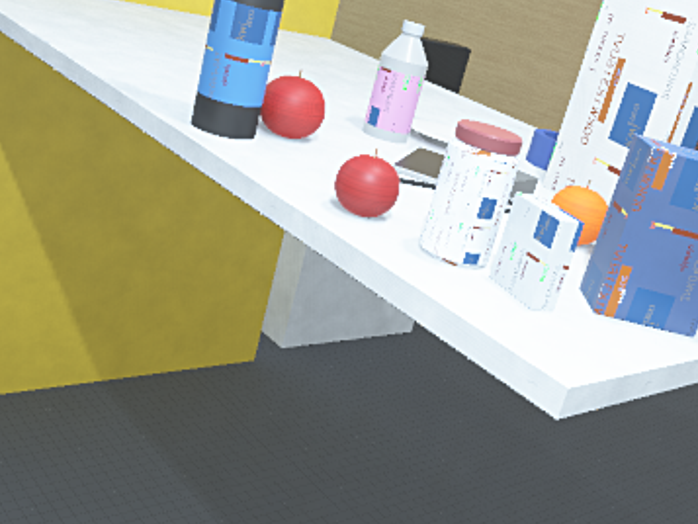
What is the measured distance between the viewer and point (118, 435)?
2056 mm

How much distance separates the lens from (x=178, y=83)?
1259 mm

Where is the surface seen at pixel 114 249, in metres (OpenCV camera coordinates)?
(-0.541, -0.030, 2.120)

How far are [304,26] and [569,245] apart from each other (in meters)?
1.56

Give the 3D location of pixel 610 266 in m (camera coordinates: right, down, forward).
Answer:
(0.230, 0.004, 0.768)

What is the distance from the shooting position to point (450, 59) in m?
2.74

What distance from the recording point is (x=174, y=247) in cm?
221.9

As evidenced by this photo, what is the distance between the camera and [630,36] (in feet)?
3.63

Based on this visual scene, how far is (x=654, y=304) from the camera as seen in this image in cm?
77.9

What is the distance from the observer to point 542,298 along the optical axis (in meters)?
0.75

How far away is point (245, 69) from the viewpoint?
39.94 inches

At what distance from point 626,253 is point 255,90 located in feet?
1.57

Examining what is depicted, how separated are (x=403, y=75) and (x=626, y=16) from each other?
0.30 meters

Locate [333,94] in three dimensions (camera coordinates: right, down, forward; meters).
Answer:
(-0.025, -0.278, 1.493)

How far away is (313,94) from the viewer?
108.3cm

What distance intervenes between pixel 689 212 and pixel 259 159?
46.4 cm
